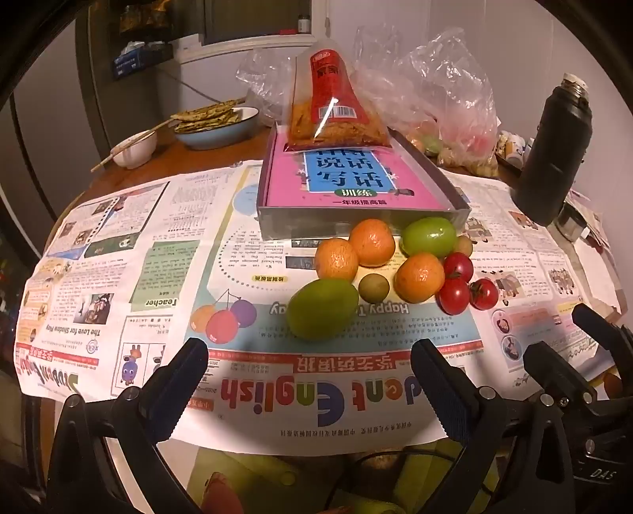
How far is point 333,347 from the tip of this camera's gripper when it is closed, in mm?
47

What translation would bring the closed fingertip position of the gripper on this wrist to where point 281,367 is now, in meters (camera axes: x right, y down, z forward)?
(-0.021, 0.032, 0.028)

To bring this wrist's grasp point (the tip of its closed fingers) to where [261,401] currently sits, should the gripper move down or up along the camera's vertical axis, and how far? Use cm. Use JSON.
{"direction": "down", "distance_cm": 5.1}

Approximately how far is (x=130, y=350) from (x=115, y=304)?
2.35 inches

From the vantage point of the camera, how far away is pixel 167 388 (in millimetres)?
65

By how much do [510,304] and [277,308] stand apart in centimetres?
23.6

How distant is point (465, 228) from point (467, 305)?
0.451 ft

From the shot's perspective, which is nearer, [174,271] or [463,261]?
[463,261]

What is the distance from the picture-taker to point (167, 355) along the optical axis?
15.7 centimetres

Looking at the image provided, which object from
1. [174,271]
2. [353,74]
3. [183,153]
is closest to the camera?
[174,271]

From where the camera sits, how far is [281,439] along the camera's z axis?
0.127m

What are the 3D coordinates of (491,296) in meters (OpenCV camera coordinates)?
(0.160, 0.023, 0.175)

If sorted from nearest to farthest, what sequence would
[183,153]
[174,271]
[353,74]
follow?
[174,271] → [353,74] → [183,153]

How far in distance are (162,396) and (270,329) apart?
11.8 centimetres

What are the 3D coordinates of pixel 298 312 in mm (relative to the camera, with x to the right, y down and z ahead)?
(-8, 27, 155)

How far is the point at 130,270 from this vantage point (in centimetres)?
20.9

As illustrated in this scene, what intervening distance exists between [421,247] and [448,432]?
16.8cm

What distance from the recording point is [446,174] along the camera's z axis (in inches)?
13.76

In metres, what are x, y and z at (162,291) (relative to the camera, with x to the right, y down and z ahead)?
(-0.139, 0.020, 0.195)

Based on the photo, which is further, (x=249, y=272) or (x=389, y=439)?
(x=249, y=272)

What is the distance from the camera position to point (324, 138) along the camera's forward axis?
0.345m

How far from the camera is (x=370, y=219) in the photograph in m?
0.221

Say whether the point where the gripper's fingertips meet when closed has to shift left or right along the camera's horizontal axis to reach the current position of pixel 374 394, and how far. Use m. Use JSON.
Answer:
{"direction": "right", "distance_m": 0.042}

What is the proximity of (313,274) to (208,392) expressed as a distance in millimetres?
130

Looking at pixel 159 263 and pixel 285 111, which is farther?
pixel 285 111

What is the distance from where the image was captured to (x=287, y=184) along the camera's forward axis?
0.953ft

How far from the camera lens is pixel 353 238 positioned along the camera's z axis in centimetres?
20.2
